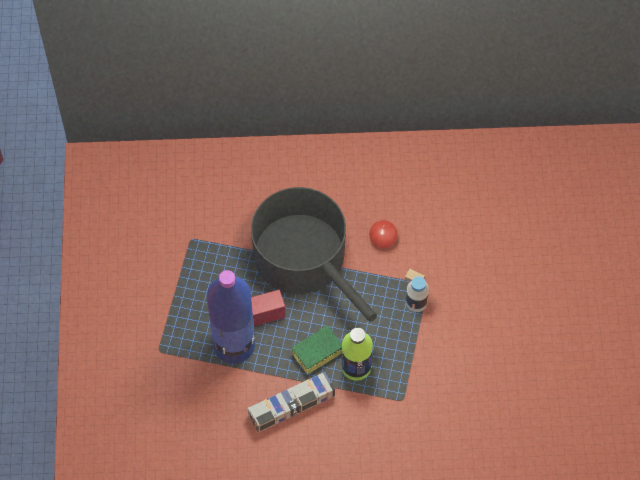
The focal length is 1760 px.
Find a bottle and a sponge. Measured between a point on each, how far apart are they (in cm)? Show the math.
Bottle: pixel (231, 318), depth ≈ 347.3 cm
Sponge: pixel (317, 349), depth ≈ 364.5 cm
Gap across the image ≈ 18.4 cm
Depth gap = 364.5 - 347.3 = 17.2 cm
Straight-line distance = √(gap across the image² + depth gap²) = √(18.4² + 17.2²) = 25.2 cm
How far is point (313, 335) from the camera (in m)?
3.660
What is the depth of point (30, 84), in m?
5.101
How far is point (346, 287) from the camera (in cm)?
360.3
